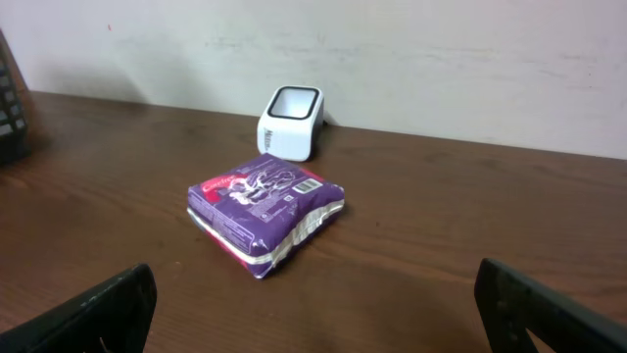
> Robot self-check: advance 10 centimetres in gripper direction; still short of the purple package near column 260, row 207? True or false?
true
> How far in front of the tool tip does the white scanner near column 290, row 122 sit along the tool axis, ignoring sideways offset (centimetres)?
about 39.6 centimetres
> how much further forward from fingertips to the barcode near column 310, row 184
[centimetres]
about 23.3 centimetres
